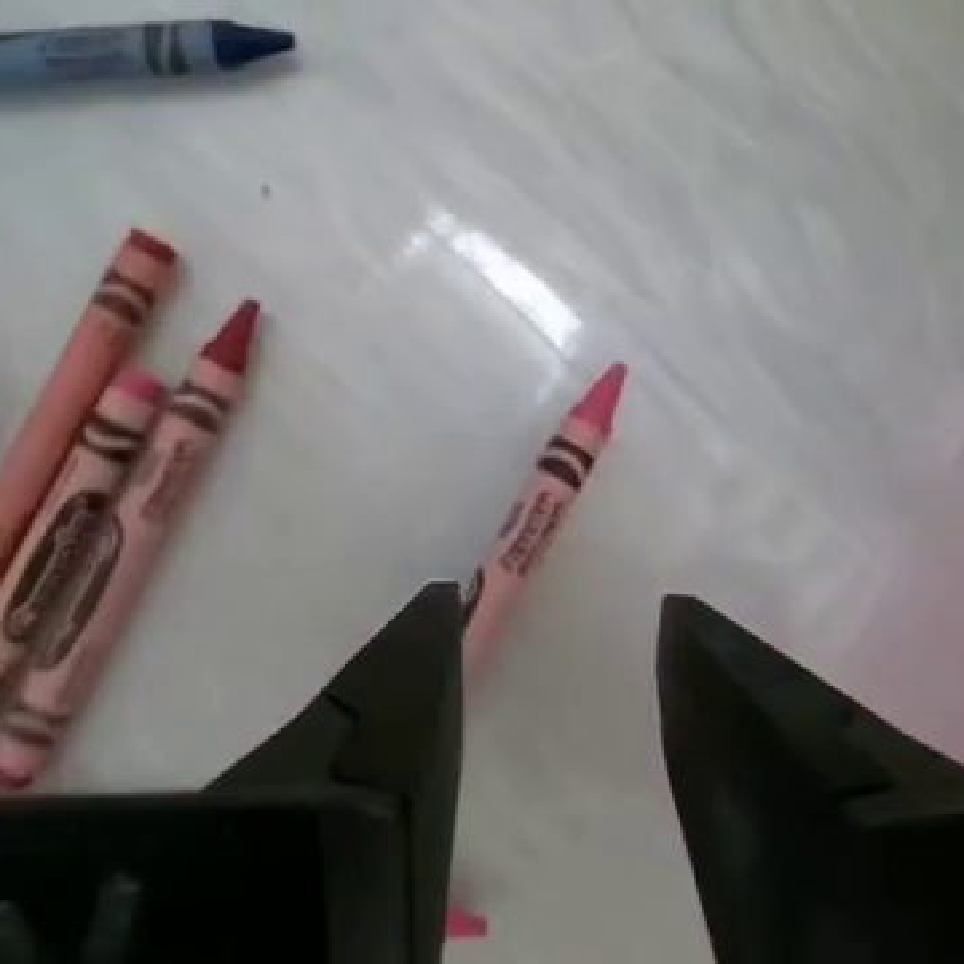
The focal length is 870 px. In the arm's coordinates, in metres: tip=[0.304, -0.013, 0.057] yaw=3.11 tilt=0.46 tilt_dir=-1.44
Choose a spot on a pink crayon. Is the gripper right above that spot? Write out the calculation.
Pink crayon: at (534, 518)
Going straight down, the gripper lands at: (564, 617)
Error right in the picture ≈ -0.004 m
Error up in the picture ≈ 0.015 m
Picture right, in the arm's axes = (cos(yaw), sin(yaw)) = (cos(3.11), sin(3.11)) = (-1.000, 0.032)
Picture up, in the arm's axes = (-sin(yaw), cos(yaw)) = (-0.032, -1.000)
Move = error right × picture right + error up × picture up = -0.004 × (-1.000, 0.032) + 0.015 × (-0.032, -1.000) = (0.004, -0.015) m
Goal = tip + move = (0.304, -0.013) + (0.004, -0.015) = (0.308, -0.028) m
Length of the move = √(0.004² + (-0.015)²) = 0.016 m
Lined up (within 0.02 m)? 0.016 < 0.02, so yes
